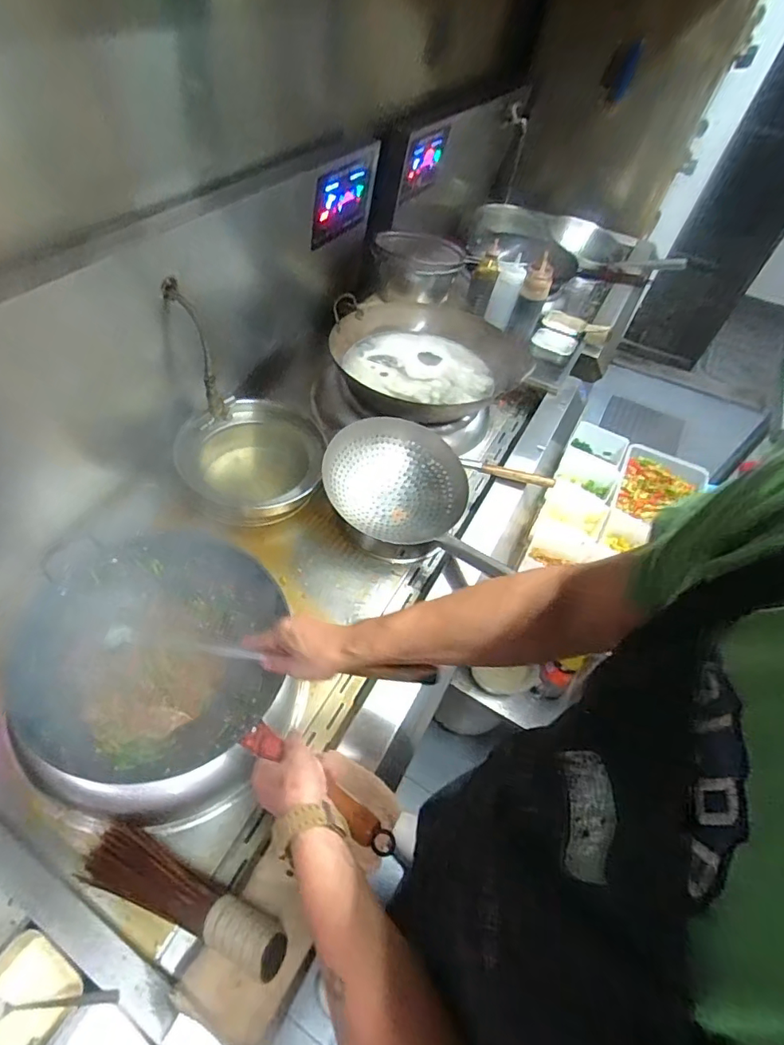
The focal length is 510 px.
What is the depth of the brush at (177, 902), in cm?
60.7
